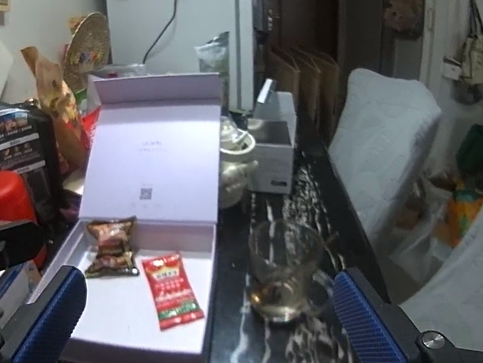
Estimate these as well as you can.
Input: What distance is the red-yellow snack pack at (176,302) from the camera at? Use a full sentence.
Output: The estimated depth of the red-yellow snack pack at (176,302) from the camera is 41.3 centimetres.
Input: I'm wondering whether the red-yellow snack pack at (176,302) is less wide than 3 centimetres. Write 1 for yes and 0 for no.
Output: 0
